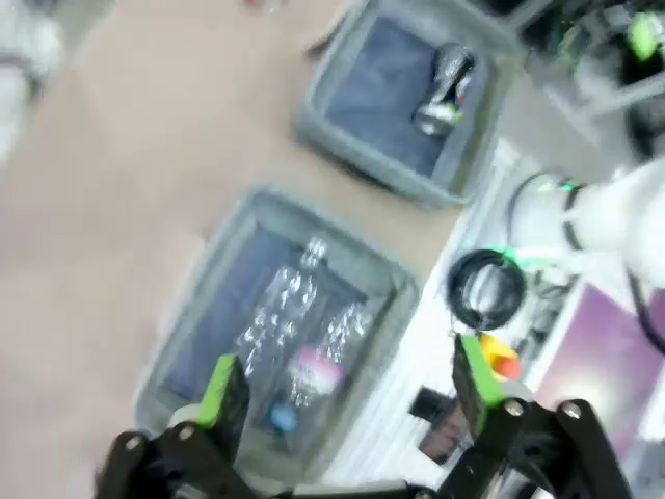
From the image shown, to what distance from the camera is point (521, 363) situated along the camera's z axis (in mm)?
687

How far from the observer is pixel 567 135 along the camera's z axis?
5.109 ft

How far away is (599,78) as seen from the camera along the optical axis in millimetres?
1455

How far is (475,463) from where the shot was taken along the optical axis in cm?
7.6

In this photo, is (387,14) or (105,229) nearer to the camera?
(105,229)

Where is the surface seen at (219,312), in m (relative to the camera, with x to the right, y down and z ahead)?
(-0.131, 0.066, 0.421)

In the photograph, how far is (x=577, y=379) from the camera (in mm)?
646

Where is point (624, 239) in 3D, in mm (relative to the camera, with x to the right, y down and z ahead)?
(431, -23, 439)

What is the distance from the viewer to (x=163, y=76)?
41.3 centimetres

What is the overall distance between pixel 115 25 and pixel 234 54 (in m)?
0.188

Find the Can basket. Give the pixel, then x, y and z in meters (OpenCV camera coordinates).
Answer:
(365, 166), at (0.036, -0.099, 0.417)

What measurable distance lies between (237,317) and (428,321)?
1.185 ft

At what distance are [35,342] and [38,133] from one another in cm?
27.2

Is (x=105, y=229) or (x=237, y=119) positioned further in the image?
(x=237, y=119)

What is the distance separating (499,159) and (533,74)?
3.961 ft

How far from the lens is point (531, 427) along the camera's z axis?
0.087 metres

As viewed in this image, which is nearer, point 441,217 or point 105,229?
point 105,229

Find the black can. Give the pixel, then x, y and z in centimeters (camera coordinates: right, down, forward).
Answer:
(444, 88), at (14.5, -21.7, 44.6)

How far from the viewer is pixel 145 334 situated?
40.5cm
